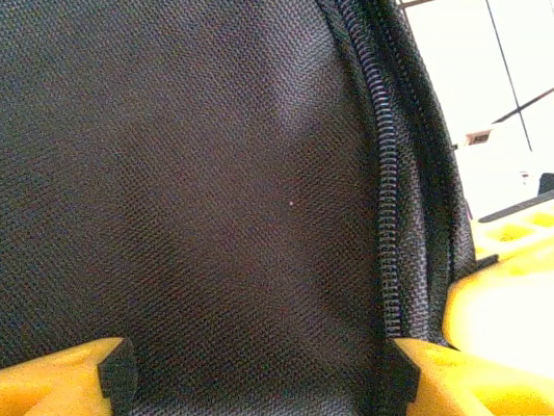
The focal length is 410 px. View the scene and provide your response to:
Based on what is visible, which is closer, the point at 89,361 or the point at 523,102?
the point at 89,361

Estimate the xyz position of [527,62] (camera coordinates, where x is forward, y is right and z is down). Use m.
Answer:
(0.352, 0.208, -0.121)

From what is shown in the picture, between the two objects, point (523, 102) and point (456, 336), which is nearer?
point (456, 336)

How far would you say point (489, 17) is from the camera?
12.82 inches

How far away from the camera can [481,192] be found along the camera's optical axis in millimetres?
293

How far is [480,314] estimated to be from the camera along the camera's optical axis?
98 mm

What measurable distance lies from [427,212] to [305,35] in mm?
55

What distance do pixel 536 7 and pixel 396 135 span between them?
0.362 meters

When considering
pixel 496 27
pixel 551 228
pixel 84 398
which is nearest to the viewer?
pixel 84 398

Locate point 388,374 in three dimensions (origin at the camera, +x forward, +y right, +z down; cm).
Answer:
(9.6, 2.6, 3.9)

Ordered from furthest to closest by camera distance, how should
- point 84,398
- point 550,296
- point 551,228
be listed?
point 551,228 → point 550,296 → point 84,398

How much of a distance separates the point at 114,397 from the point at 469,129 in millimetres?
291

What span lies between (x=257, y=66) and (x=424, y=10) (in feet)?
0.752

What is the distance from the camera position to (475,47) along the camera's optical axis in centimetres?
31.3

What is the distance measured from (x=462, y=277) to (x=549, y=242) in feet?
0.081

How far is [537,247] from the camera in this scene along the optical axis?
10.4 centimetres

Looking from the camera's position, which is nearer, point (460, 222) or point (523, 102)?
point (460, 222)

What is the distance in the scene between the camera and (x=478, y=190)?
29.3cm

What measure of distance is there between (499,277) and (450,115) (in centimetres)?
22.0

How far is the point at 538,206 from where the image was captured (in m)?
0.129

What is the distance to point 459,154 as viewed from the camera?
28.7 cm

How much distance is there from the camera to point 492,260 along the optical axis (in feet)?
0.341

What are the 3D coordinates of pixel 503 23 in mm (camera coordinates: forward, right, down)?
(336, 180, -147)
